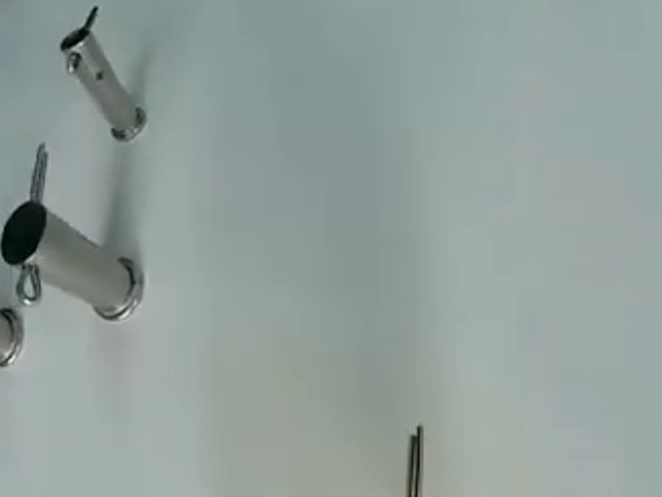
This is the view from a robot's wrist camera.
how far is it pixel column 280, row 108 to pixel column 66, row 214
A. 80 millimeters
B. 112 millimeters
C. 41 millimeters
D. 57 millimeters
B
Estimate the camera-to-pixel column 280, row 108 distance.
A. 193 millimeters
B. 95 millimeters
A
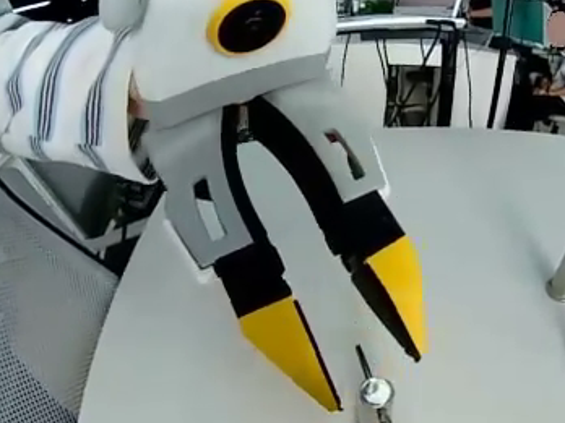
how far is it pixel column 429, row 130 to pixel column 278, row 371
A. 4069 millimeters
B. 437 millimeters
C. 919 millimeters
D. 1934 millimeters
B
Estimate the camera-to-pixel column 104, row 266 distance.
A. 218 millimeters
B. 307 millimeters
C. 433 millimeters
B
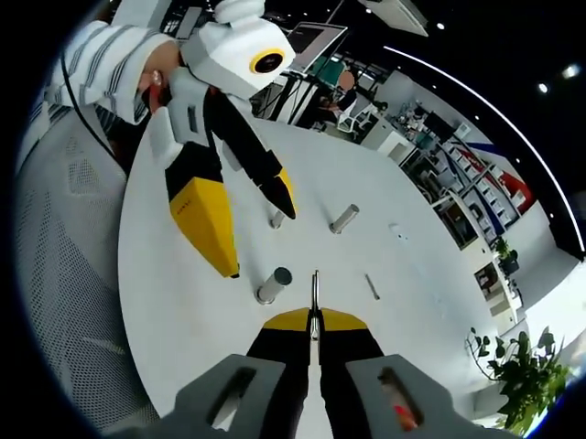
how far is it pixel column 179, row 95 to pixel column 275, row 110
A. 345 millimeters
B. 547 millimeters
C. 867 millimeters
C
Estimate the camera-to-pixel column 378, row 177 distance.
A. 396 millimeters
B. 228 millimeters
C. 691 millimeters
C
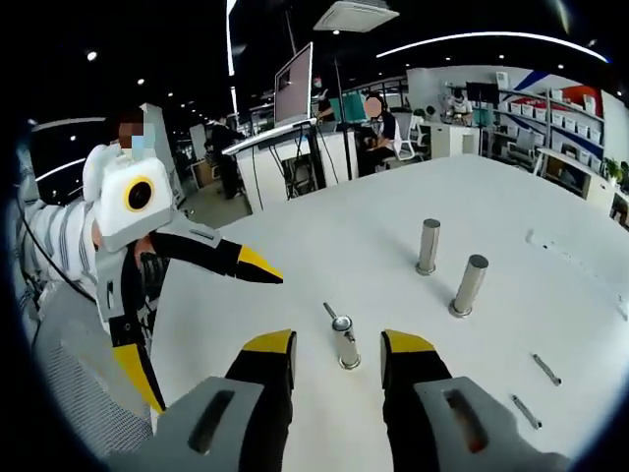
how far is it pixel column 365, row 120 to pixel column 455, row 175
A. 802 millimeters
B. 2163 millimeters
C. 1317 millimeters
C
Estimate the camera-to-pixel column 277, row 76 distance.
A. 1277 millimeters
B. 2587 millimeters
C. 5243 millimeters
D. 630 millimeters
D
